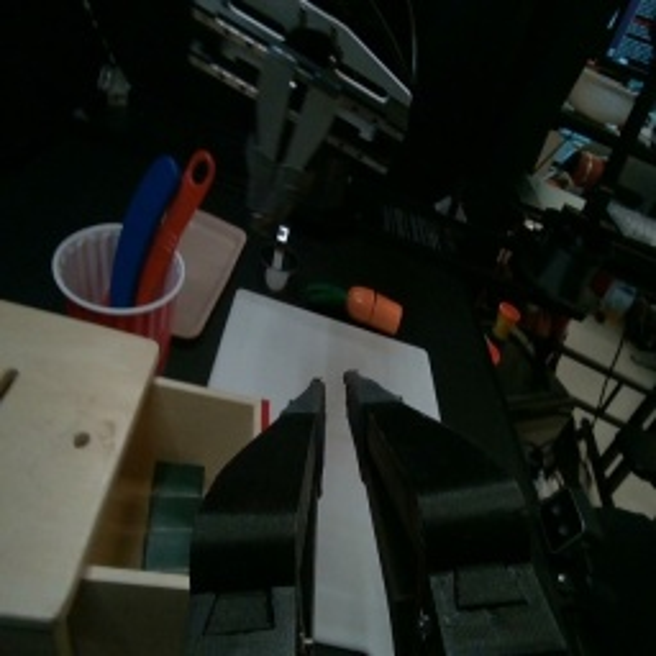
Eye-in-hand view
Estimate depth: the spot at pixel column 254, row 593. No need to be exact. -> I'd estimate 3 in.
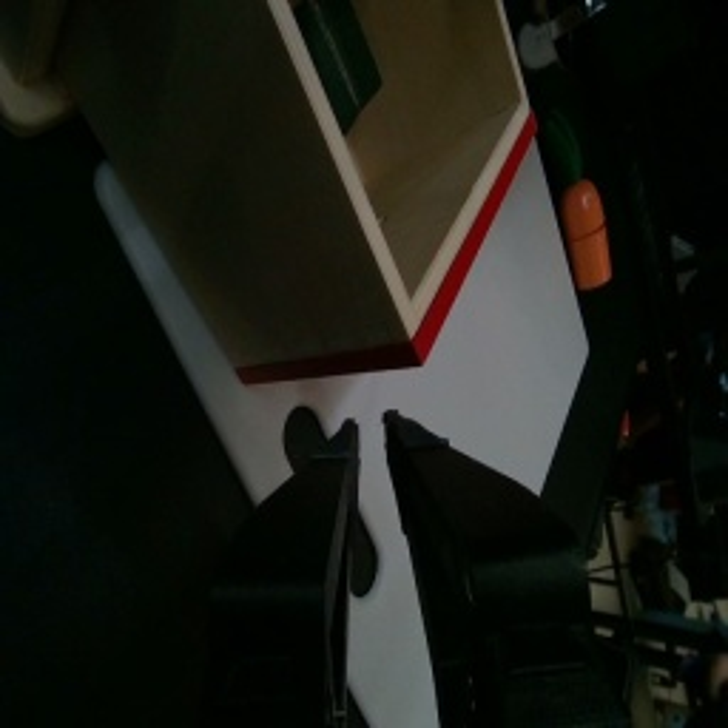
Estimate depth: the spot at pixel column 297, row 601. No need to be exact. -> I'd estimate 3 in.
